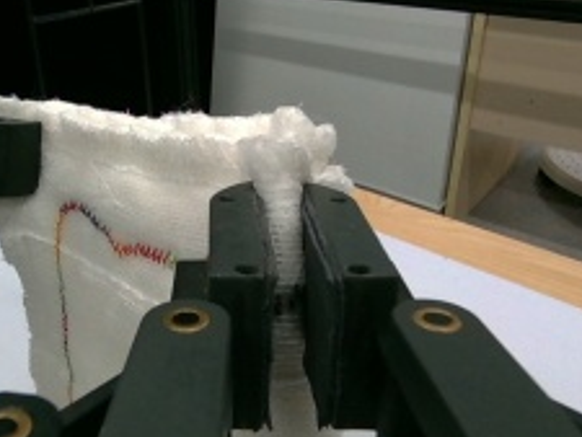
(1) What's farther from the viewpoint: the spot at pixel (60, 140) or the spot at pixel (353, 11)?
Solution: spot at pixel (353, 11)
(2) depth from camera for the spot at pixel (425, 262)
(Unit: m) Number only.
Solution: 0.467
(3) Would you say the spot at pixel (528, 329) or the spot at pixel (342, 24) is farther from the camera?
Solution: spot at pixel (342, 24)
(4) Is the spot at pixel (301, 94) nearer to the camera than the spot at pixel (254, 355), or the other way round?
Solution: spot at pixel (254, 355)
